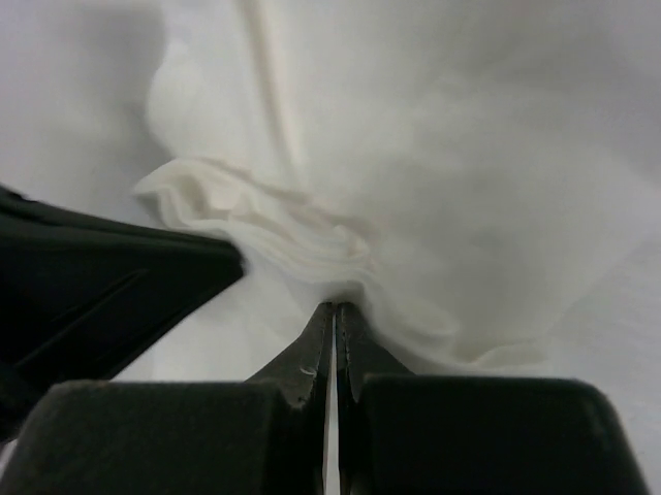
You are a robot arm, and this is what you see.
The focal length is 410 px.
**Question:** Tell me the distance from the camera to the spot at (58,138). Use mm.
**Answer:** 300 millimeters

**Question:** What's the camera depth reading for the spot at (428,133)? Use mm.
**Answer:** 146 millimeters

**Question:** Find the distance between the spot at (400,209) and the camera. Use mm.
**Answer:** 153 millimeters

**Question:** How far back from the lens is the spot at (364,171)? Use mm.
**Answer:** 158 millimeters

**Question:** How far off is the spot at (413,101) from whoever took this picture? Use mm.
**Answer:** 147 millimeters

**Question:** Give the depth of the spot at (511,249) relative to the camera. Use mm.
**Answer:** 138 millimeters

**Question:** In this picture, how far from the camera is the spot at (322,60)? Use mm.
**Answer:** 161 millimeters

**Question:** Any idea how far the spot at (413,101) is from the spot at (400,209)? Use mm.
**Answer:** 40 millimeters

